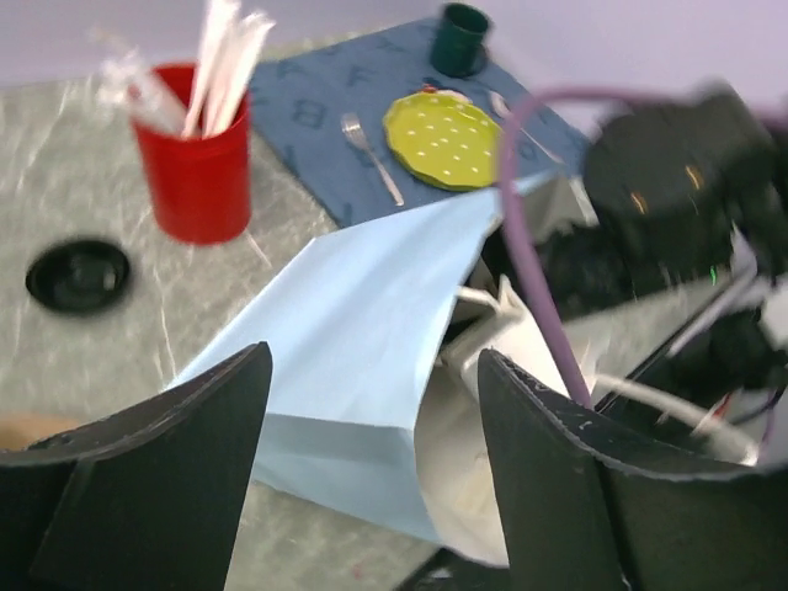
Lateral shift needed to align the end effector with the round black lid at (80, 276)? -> Left 30.8 cm.
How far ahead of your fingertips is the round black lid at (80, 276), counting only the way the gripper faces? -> Around 23.4 cm.
